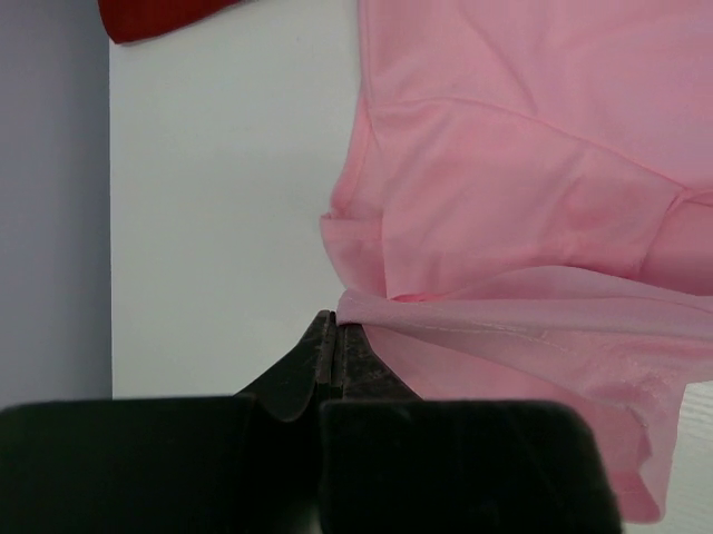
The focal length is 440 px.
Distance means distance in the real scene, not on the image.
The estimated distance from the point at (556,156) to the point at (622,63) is 2.0 inches.
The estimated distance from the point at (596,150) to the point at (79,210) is 16.5 inches.
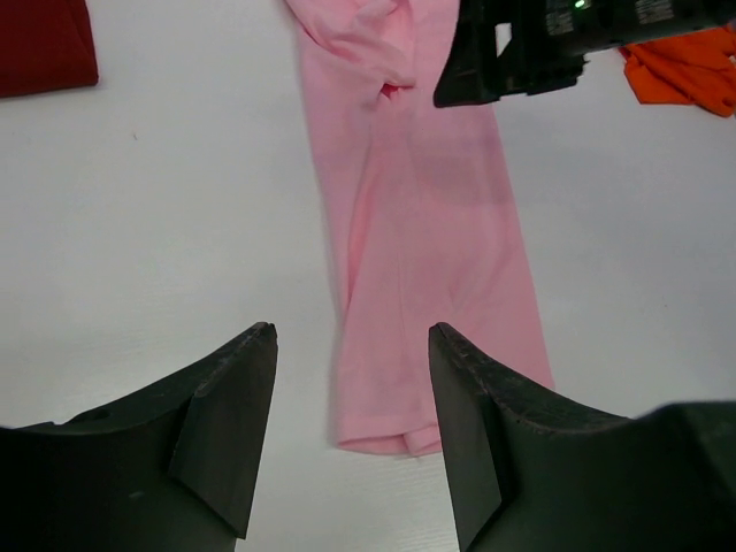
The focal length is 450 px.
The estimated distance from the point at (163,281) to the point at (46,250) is 3.6 inches.
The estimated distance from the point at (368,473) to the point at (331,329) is 4.6 inches.
